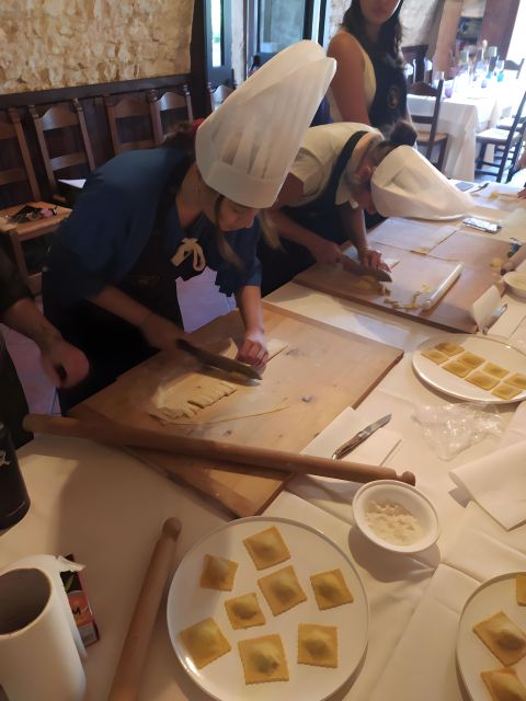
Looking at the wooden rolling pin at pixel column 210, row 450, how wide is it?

Approx. 0.04 meters.

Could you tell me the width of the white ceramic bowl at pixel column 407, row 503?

Approx. 0.14 meters.

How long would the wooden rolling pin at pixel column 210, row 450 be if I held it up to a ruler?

Approx. 0.65 meters.

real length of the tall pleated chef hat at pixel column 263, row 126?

Approx. 0.31 meters.

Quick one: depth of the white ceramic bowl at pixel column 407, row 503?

Approx. 1.12 meters.

